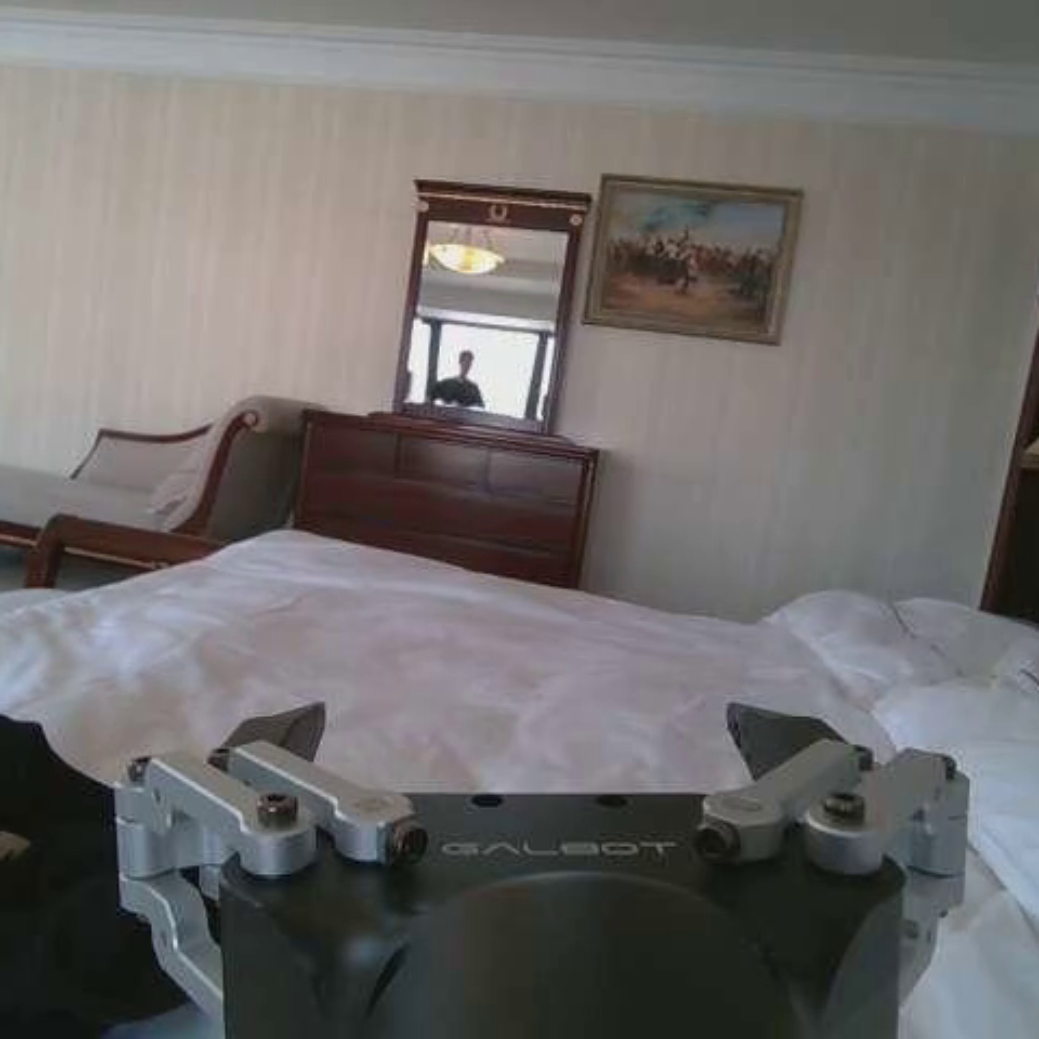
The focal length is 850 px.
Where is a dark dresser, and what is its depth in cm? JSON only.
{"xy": [485, 498], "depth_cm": 319.4}
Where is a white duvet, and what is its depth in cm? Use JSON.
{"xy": [462, 680], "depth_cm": 97.8}
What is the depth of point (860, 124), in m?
3.258
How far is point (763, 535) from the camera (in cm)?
347.2
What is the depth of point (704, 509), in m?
3.509
